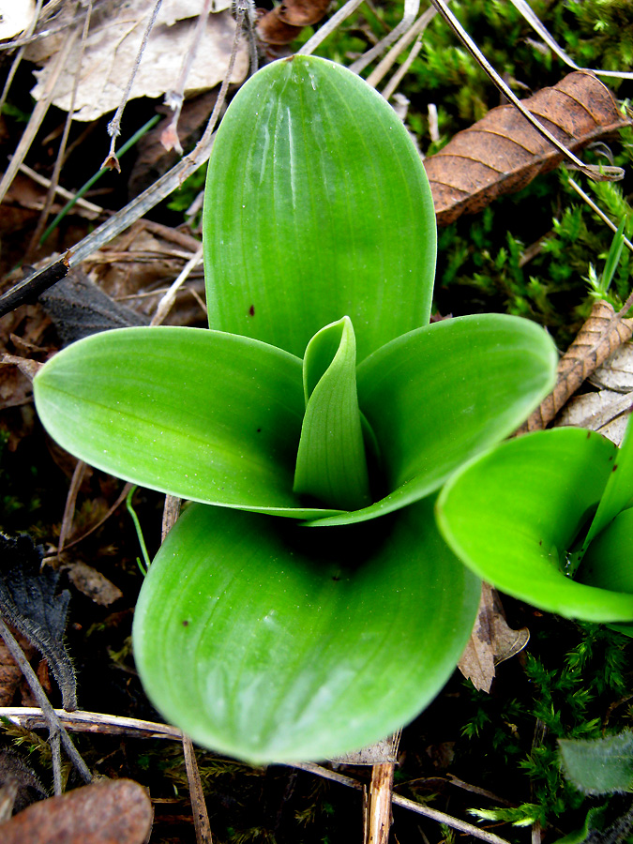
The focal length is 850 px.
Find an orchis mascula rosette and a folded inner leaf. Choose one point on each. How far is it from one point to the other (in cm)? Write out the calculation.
Orchis mascula rosette: pixel (305, 433), depth ~ 14.4 cm
Folded inner leaf: pixel (448, 399), depth ~ 13.6 cm
Gap in the image plane ~ 2.4 cm
Depth gap = 14.4 - 13.6 = 0.8 cm
Straight-line distance = sqrt(gap in the image plane**2 + depth gap**2) = sqrt(2.4**2 + 0.8**2) = 2.5 cm
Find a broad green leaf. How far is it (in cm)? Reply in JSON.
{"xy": [299, 630], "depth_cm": 13.3}
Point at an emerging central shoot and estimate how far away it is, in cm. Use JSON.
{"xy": [333, 423], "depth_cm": 14.3}
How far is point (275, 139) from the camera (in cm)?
15.5
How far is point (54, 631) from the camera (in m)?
0.17
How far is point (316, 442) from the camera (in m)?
0.14
